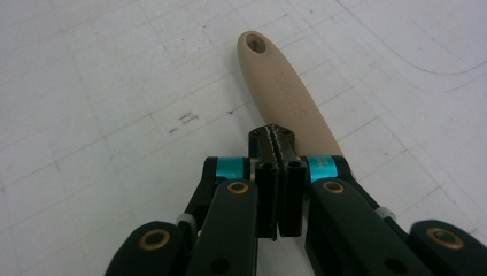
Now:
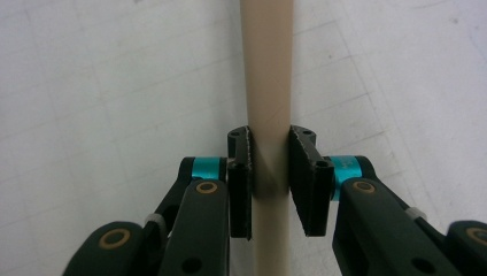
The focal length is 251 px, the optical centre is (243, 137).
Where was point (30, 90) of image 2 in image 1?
[62, 254]
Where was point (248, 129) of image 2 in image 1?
on the gripper
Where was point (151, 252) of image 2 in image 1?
on the gripper
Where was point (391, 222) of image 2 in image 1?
on the gripper
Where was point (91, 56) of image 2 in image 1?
[130, 201]
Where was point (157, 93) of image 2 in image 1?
hidden
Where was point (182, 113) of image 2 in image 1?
hidden
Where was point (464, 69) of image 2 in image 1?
out of view
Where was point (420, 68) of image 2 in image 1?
[484, 148]
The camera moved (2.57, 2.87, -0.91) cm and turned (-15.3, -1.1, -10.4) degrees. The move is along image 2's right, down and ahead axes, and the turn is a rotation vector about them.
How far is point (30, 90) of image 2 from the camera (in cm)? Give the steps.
Match in image 1: (62, 254)
Lens distortion: small
With the camera's turn undone = (62, 254) rotated by (15.3, 1.1, 10.4) degrees = (70, 149)
Disparity in y = 149 - 90 = 59 px
Pixels from centre = 149 - 137 = 12 px
Depth = (focal length * move down - pixels from centre * move ahead) / disparity = (251 * 2.87 - 12 * (-0.91)) / 59 = (720.37 - (-10.92)) / 59 = 731.29 / 59 = 12.4 cm
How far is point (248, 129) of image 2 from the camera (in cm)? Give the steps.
Match in image 1: it moves with the camera, so can't triangulate
Depth ≈ 9.5 cm
